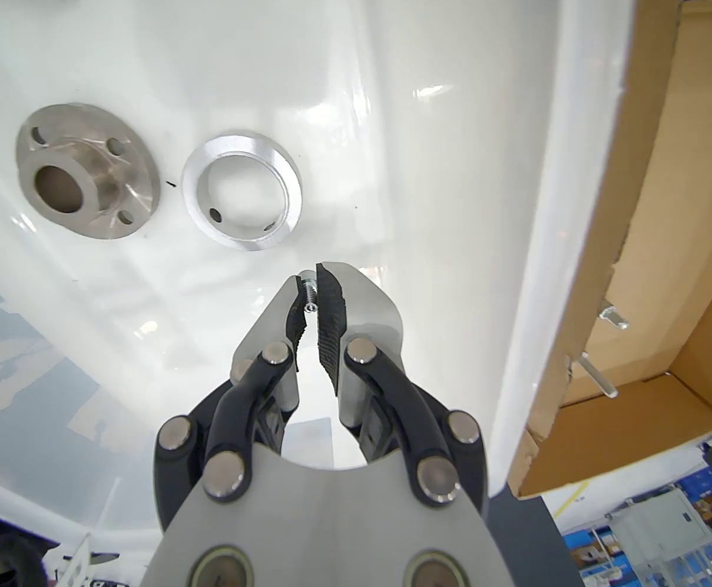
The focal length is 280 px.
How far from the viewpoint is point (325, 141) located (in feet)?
0.383

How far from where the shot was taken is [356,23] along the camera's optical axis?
0.308 feet

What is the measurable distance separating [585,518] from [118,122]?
682.7cm

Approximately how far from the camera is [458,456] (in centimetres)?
6.8

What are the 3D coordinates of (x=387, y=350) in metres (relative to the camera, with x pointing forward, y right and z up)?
(0.094, 0.009, -0.019)

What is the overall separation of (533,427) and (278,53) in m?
0.244

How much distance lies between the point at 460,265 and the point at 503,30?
0.107 metres

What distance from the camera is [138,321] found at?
6.30 inches

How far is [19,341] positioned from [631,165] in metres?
0.314

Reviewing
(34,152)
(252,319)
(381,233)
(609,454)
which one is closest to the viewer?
(34,152)

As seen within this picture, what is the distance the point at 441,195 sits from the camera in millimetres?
140

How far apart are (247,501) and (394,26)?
149mm

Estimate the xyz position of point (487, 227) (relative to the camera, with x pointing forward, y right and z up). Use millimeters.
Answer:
(154, 69, 35)

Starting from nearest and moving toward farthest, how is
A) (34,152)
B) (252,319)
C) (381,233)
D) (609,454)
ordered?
(34,152), (381,233), (252,319), (609,454)

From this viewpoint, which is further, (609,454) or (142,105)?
(609,454)

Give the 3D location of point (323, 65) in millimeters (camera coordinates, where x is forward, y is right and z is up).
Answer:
(100, -13, 86)

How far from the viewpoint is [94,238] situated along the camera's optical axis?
116mm

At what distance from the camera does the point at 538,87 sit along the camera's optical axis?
0.349 feet

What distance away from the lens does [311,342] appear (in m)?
0.187

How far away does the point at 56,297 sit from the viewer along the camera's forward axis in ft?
0.464

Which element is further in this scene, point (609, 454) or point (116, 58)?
point (609, 454)

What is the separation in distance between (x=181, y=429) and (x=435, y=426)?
6.2cm

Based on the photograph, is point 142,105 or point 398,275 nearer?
point 142,105
